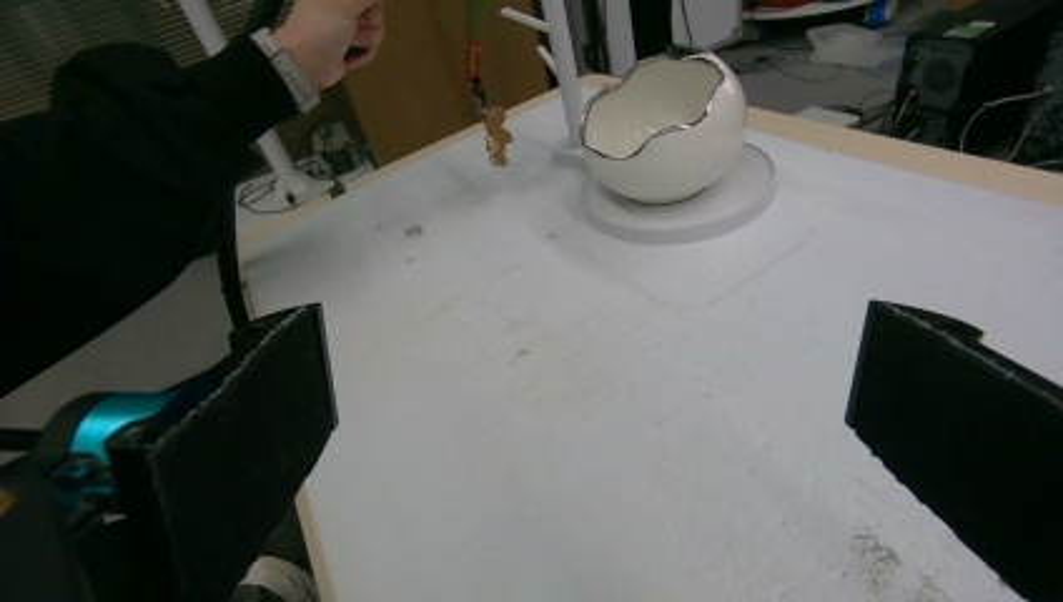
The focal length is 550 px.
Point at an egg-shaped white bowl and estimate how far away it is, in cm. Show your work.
Location: (688, 149)
Endpoints: (599, 180), (736, 78)
Size in the image = sqrt((736 - 599)^2 + (180 - 78)^2) = 171 px
Physical size ≈ 12.6 cm
Depth = focal length * physical size / size in the image = 550 * 12.6 / 171 = 40.5 cm
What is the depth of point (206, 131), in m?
0.43
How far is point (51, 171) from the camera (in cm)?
38.9
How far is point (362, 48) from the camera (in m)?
0.49
